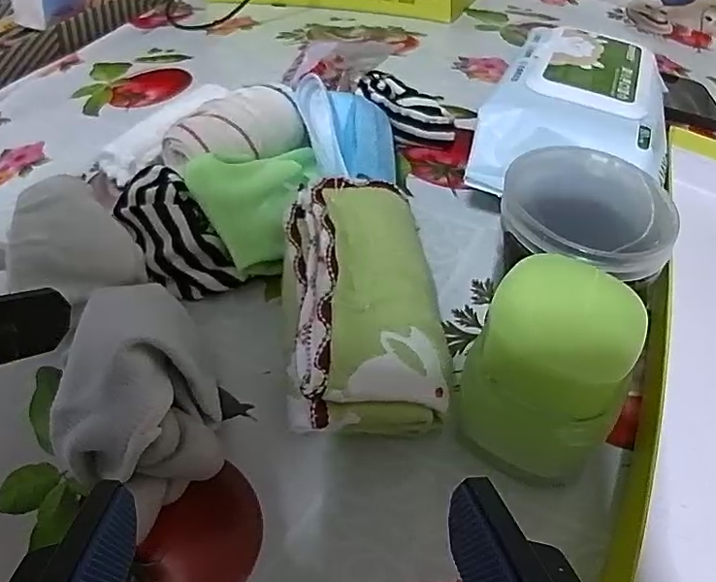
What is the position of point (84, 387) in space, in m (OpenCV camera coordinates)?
(-0.087, 0.030, 0.175)

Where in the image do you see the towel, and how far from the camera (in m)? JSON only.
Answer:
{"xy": [367, 307], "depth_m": 0.207}

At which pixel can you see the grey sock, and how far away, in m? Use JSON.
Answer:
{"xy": [133, 391], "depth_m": 0.166}

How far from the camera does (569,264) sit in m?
0.182

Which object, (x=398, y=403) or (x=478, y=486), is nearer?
(x=478, y=486)

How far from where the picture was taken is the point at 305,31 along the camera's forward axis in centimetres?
48.8

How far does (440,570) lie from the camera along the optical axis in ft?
0.565

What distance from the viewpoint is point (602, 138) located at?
24.9 centimetres

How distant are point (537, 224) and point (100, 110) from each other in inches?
13.46

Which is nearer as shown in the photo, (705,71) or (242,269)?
(242,269)

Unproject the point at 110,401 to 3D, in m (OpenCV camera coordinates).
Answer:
(-0.074, 0.033, 0.165)

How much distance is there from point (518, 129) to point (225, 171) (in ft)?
0.452

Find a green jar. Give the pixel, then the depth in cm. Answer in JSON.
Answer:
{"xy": [552, 373], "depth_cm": 15.6}

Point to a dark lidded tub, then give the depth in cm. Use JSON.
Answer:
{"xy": [583, 219], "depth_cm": 21.2}

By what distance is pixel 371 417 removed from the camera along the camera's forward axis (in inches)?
7.32

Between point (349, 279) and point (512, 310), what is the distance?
2.59 inches

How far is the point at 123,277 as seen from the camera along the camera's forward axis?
9.34 inches

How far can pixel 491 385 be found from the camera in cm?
17.4

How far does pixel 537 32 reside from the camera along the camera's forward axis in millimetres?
320

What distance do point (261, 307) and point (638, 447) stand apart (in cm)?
16.1

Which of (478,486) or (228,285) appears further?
(228,285)
